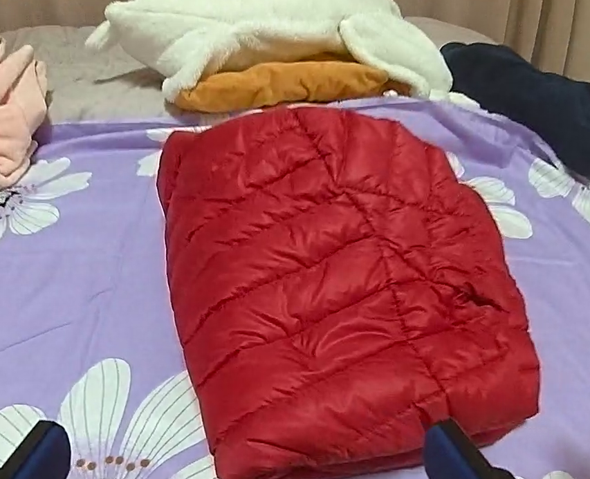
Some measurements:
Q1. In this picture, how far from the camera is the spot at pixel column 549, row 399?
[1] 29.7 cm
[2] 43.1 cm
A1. 1

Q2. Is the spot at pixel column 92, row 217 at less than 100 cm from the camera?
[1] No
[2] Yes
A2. 2

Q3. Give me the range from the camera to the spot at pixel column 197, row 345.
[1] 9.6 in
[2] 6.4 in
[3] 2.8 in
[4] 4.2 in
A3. 1

